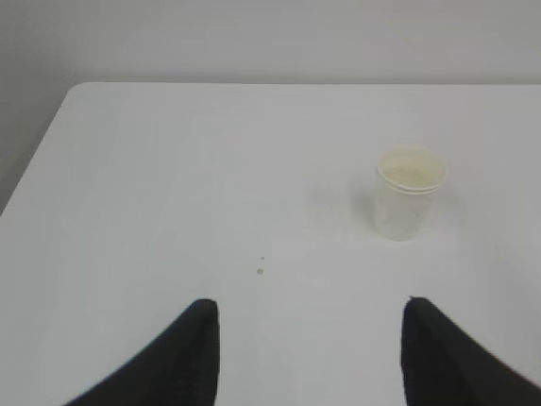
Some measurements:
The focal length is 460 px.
**Question:** distance left right from fingers to the paper cup at pixel (408, 194)? (Unit: millimeters)
**Answer:** 102 millimetres right, approximately.

